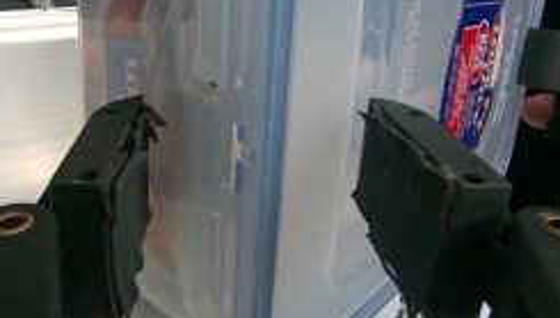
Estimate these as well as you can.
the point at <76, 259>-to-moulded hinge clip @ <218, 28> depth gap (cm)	2.1
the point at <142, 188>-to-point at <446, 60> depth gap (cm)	10.3
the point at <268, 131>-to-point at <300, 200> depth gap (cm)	2.3
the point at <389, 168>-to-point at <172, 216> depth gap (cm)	3.2
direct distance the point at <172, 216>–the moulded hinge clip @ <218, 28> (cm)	5.5
